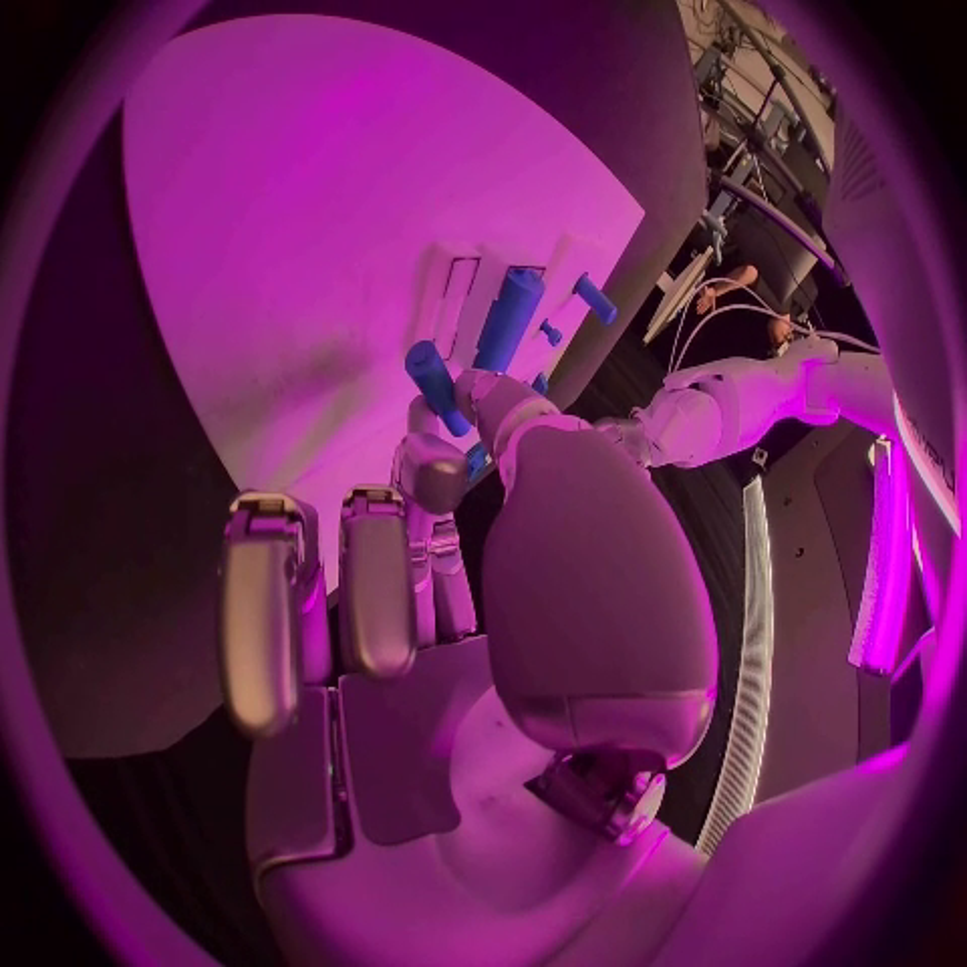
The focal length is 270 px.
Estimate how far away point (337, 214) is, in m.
0.068
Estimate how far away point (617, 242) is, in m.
0.219
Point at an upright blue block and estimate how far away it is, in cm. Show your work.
Pixel: (506, 315)
Opposite edges: (488, 310), (527, 328)
Size in pixels = √((527 - 488)² + (328 - 310)²) = 43 px
Physical size ≈ 2.4 cm
Distance = focal length × physical size / size in pixels = 270 × 2.4 / 43 = 15.1 cm
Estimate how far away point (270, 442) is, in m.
0.108
